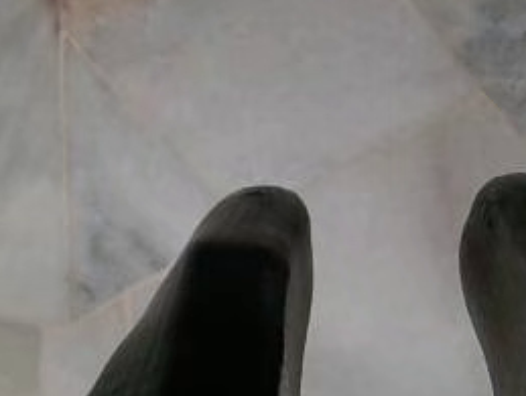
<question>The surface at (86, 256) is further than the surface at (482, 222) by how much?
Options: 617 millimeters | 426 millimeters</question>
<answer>617 millimeters</answer>
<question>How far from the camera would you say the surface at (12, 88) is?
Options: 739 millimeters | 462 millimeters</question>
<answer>739 millimeters</answer>
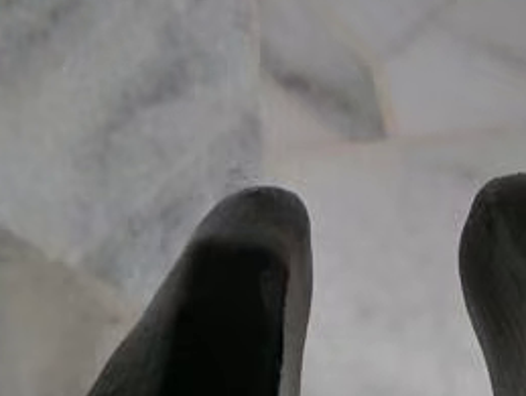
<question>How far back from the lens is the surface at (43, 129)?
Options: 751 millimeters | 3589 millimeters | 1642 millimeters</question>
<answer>751 millimeters</answer>
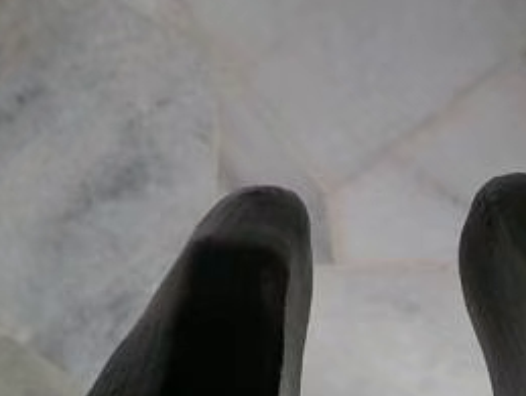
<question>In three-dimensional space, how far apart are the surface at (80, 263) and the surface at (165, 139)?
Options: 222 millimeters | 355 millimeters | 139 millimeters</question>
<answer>139 millimeters</answer>
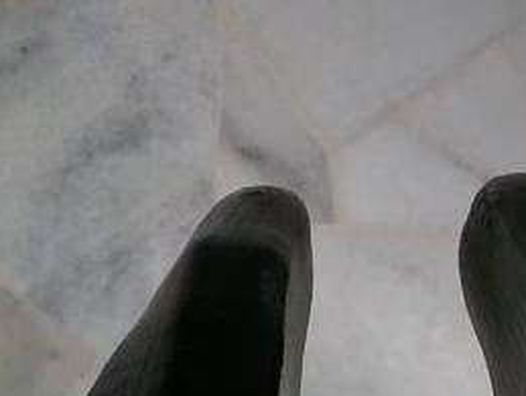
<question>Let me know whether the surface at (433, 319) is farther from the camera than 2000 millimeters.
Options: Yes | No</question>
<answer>No</answer>
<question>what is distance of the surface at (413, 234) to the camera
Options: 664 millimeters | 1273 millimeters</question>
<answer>664 millimeters</answer>
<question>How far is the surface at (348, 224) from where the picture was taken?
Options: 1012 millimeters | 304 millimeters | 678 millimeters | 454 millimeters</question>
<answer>678 millimeters</answer>
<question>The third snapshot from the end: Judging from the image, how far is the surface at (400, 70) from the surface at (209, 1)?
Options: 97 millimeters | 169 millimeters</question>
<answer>169 millimeters</answer>
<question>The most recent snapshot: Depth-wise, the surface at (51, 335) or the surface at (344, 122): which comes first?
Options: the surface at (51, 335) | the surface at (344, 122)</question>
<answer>the surface at (344, 122)</answer>
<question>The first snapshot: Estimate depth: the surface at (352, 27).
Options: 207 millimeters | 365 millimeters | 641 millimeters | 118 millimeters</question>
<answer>641 millimeters</answer>
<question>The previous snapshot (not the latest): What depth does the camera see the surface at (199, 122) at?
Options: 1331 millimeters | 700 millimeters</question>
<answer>700 millimeters</answer>
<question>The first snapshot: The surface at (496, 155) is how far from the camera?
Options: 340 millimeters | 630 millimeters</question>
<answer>630 millimeters</answer>
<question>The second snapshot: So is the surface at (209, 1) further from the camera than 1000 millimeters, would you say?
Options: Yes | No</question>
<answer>No</answer>
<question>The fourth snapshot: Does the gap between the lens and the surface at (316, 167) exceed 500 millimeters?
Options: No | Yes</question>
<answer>Yes</answer>
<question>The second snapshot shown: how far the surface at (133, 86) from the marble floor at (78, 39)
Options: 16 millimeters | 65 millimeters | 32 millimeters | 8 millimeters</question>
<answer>65 millimeters</answer>
